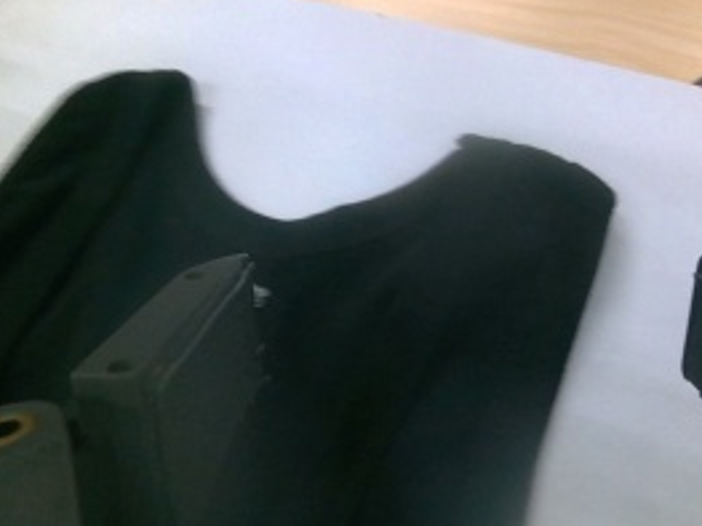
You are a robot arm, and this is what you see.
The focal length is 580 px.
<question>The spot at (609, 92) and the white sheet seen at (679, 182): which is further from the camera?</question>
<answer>spot at (609, 92)</answer>
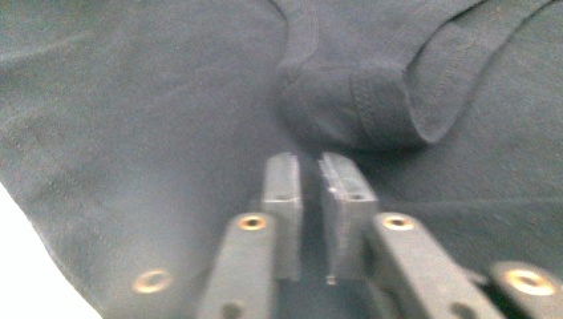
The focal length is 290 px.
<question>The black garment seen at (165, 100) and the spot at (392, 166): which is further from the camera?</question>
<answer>black garment seen at (165, 100)</answer>
